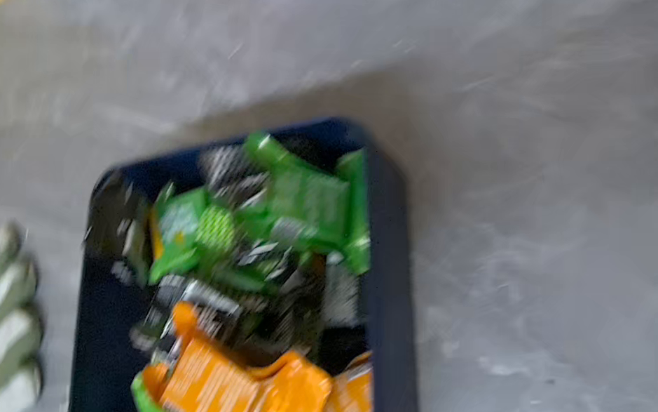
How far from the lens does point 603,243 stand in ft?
0.74

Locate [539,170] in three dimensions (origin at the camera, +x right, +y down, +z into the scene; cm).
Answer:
(11.2, -1.7, 24.7)

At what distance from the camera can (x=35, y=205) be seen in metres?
0.41

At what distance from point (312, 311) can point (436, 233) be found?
0.08m

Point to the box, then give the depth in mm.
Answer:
(396,311), 233 mm

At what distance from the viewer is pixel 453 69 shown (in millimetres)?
281

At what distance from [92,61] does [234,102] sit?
167 millimetres

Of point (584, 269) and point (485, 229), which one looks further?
point (485, 229)

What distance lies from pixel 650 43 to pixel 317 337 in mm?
223

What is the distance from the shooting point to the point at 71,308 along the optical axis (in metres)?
0.37

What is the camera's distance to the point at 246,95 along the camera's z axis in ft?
1.13

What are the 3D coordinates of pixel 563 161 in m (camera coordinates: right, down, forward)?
(0.123, -0.022, 0.243)

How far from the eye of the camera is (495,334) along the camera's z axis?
23.6 cm

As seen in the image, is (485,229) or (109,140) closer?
(485,229)

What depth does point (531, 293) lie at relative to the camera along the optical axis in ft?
0.77

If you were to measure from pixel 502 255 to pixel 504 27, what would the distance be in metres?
0.12

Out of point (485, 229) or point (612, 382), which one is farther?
point (485, 229)

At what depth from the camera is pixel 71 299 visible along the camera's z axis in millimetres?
368
